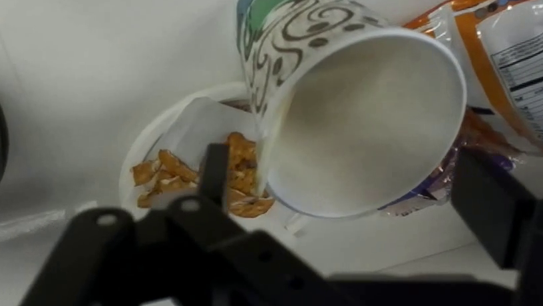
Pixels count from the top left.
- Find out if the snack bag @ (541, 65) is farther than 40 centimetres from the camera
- no
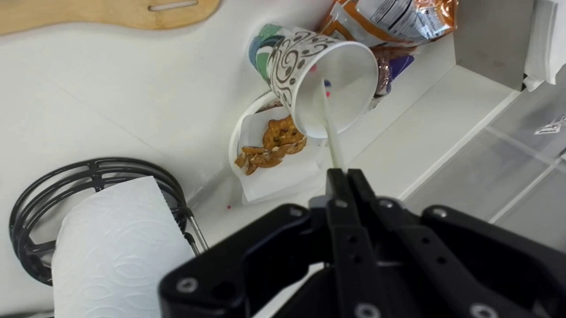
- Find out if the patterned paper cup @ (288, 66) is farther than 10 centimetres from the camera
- yes
